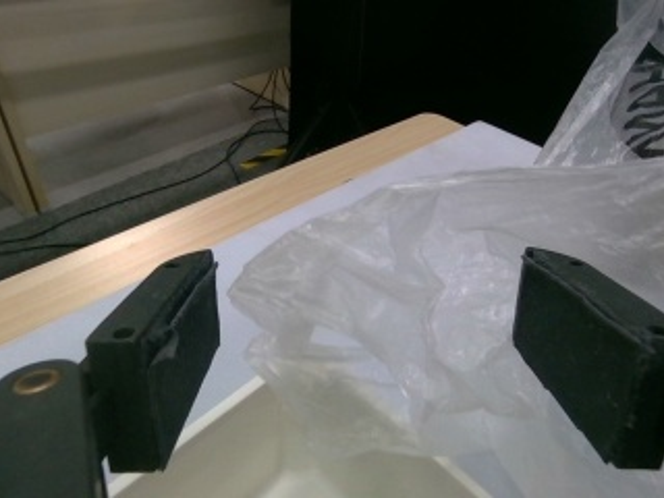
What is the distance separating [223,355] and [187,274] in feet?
0.694

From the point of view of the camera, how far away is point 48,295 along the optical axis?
1.070 ft

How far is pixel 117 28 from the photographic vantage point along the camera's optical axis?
129.5 cm

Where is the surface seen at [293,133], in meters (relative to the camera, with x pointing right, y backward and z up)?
(-0.132, -1.555, 0.398)

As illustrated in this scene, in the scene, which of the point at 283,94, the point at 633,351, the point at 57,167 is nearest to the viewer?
the point at 633,351

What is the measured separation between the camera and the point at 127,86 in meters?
1.400

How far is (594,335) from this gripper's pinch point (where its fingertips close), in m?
0.053

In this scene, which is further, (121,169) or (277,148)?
(277,148)

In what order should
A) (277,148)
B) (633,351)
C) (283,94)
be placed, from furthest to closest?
(283,94) → (277,148) → (633,351)

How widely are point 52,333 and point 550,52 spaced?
1280 millimetres

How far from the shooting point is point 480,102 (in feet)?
4.419

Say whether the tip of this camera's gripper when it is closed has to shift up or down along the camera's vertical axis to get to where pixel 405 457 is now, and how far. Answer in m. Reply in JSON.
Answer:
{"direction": "down", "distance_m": 0.077}

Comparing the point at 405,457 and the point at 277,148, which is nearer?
the point at 405,457

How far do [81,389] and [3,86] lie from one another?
1.413 metres

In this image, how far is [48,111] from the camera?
1250 millimetres

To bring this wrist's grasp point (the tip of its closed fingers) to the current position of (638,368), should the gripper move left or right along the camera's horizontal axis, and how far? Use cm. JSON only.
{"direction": "right", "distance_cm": 3.7}

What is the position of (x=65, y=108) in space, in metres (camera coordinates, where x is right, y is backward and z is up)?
(-0.773, -1.285, 0.406)

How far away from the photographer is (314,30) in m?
1.351

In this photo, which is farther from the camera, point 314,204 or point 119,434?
point 314,204

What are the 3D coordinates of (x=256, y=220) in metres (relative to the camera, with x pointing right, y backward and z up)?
(-0.071, -0.420, 0.026)

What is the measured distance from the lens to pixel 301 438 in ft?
0.719

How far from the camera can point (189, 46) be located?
1.501m

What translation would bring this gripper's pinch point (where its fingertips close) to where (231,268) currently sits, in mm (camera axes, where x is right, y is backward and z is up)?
(-85, -230, -8)

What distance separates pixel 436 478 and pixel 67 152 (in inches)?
70.40

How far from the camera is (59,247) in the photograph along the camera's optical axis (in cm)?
125.6

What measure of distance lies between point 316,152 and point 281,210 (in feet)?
4.039

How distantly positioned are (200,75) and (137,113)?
0.452 m
